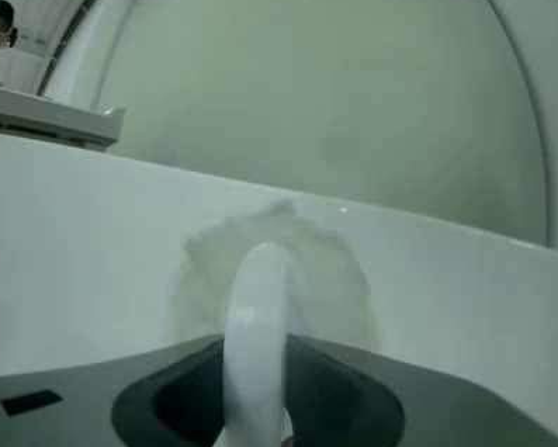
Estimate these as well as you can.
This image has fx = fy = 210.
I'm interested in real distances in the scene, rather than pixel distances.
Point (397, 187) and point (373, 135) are 4 inches apart.
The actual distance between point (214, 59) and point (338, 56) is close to 13 inches.
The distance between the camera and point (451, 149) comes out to 12 inches.
